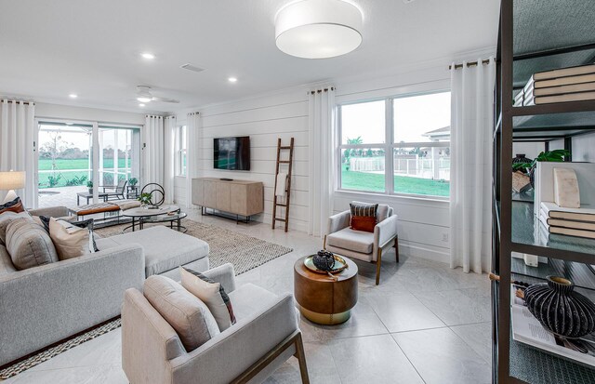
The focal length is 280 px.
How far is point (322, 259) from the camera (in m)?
2.395
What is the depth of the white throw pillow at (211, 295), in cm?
141.2
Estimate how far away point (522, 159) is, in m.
1.930
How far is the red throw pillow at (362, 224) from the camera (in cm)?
366.0
